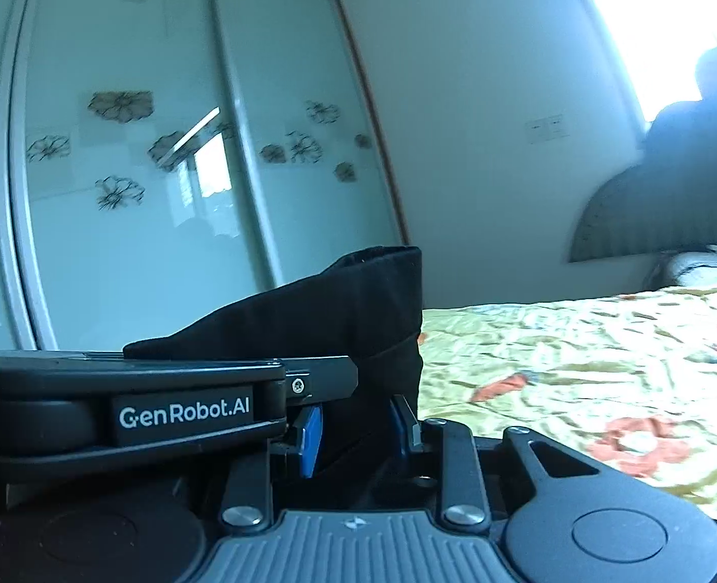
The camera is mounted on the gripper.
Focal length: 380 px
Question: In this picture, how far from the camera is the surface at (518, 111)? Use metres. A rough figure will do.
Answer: Approx. 1.33 metres.

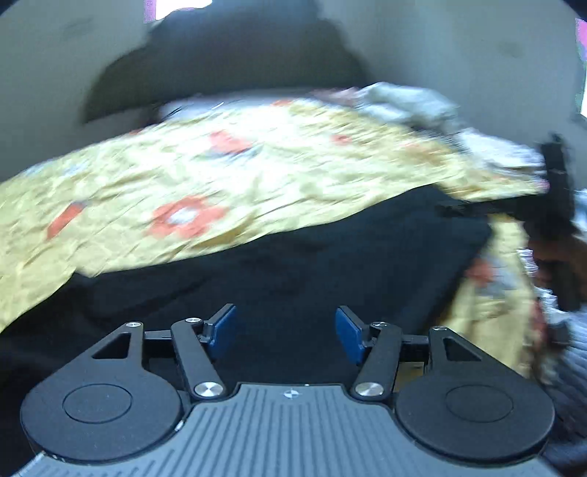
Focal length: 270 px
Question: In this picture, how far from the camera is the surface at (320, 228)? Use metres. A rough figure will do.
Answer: Approx. 0.30 metres.

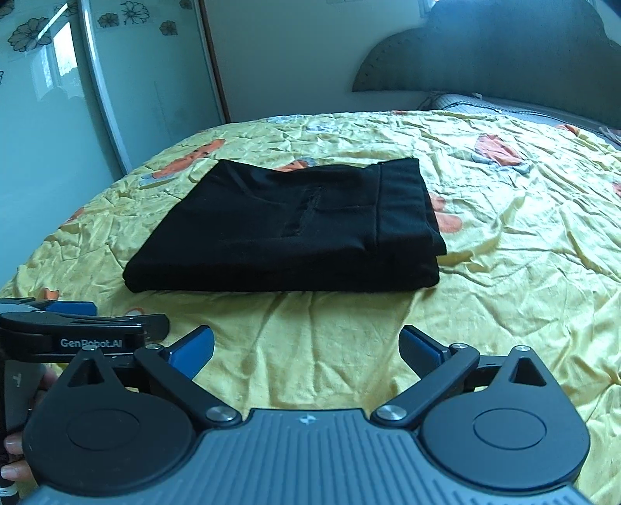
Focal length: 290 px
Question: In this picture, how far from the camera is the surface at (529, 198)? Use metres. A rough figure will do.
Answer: Approx. 0.26 metres.

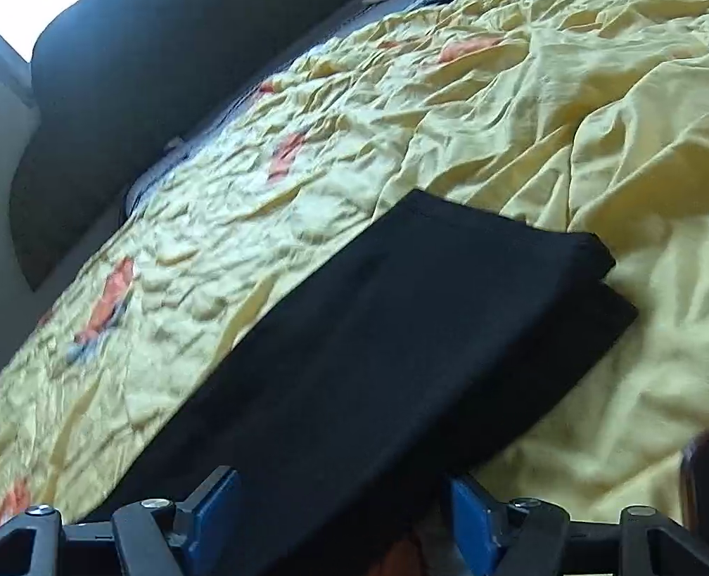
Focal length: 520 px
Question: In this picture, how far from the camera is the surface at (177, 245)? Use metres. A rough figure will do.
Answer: Approx. 0.51 metres.

